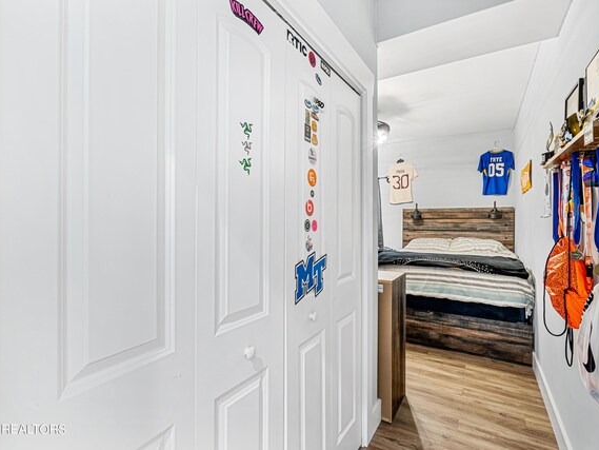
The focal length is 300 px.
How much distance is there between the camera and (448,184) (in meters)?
5.07

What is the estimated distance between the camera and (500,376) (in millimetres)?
2504

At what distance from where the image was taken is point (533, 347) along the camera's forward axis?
8.72 ft

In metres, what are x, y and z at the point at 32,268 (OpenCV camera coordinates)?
(-0.42, 0.07, 0.49)

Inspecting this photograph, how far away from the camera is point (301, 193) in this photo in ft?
3.94

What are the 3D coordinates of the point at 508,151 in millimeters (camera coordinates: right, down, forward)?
(3194, -1123, 4528)

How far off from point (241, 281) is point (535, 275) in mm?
2841

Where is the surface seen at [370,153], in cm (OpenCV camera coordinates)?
(42, -42, 179)

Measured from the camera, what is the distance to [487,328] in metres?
2.85

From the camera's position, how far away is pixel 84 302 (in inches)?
21.6

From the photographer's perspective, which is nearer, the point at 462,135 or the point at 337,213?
the point at 337,213

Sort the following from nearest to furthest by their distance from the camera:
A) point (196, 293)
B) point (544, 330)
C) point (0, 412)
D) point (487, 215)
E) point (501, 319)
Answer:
point (0, 412) < point (196, 293) < point (544, 330) < point (501, 319) < point (487, 215)

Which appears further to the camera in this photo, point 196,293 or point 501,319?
point 501,319

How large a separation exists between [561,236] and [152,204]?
6.08ft

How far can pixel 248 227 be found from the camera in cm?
93

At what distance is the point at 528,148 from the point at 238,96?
338cm

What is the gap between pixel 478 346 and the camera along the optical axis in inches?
113

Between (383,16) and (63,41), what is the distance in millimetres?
1802

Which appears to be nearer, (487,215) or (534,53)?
(534,53)

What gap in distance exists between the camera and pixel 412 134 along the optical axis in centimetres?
492

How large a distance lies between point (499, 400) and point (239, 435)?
2.15 m

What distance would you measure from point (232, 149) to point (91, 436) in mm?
697

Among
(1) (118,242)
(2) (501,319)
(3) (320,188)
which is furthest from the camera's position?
(2) (501,319)
